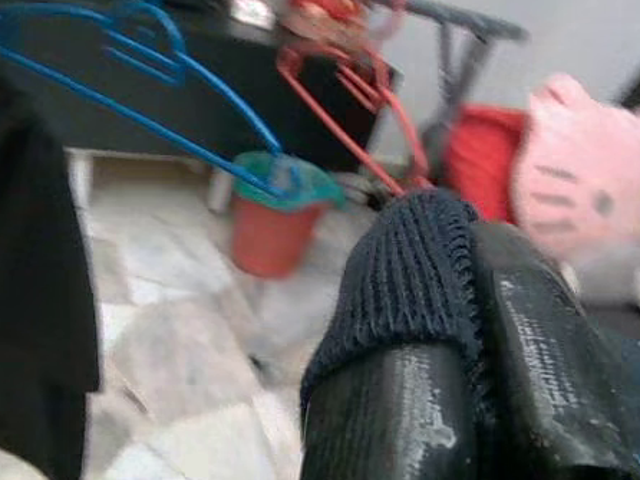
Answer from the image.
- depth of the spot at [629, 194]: 1.06 meters.
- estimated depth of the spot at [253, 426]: 1.14 meters.
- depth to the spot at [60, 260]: 0.47 meters.
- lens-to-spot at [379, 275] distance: 0.07 meters.
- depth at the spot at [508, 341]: 0.06 meters.
